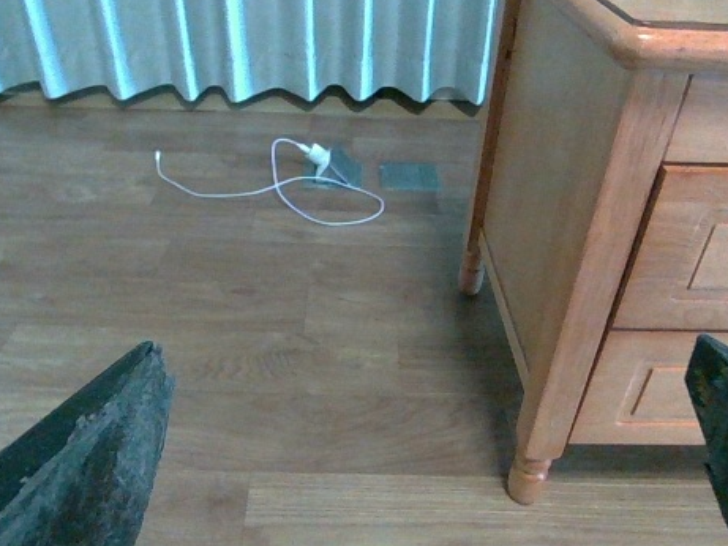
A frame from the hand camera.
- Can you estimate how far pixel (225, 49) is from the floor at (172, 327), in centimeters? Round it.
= 82
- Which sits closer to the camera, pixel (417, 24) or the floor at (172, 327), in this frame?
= floor at (172, 327)
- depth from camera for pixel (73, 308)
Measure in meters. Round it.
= 0.92
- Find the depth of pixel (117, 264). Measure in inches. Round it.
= 40
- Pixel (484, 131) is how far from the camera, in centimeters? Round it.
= 80
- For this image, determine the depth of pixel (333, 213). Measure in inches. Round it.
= 45
